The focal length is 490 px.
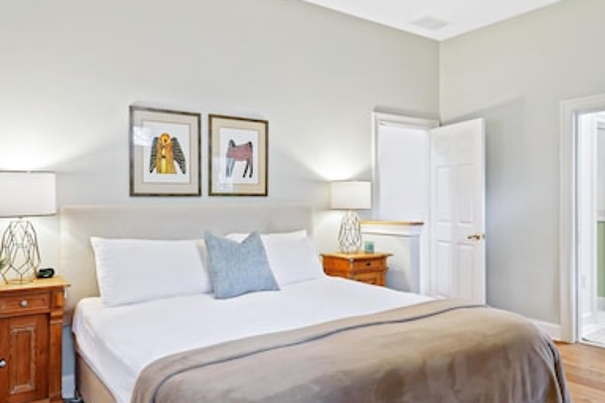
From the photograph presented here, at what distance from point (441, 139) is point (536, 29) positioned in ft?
4.38

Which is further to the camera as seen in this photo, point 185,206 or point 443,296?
point 443,296

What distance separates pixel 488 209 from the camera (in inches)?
197

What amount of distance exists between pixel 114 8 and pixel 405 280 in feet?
10.7

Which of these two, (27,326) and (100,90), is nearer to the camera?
(27,326)

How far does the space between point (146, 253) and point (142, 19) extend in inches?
67.8

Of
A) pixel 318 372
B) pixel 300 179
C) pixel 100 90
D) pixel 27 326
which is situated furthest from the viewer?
pixel 300 179

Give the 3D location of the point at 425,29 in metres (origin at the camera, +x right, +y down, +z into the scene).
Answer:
(1.28, -1.79, 5.09)

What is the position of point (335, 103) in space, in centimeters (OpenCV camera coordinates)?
(31, -93, 463)

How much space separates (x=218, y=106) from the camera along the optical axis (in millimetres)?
3896

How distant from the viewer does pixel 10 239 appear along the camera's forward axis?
3.04m

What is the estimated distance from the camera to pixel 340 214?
4.67 metres

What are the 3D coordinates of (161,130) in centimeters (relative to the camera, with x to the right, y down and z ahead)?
(-104, -53, 361)

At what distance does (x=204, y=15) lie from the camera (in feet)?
12.6

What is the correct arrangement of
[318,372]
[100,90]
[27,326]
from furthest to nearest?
[100,90] > [27,326] > [318,372]

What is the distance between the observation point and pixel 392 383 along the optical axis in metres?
1.89

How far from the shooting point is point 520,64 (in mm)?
4722

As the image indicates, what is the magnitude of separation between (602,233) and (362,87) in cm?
329

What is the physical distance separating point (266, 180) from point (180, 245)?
112 cm

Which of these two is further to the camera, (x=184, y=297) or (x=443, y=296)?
(x=443, y=296)

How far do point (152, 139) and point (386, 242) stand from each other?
2.30 meters

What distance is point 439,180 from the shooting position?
5.19m

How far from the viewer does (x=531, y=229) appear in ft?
15.2
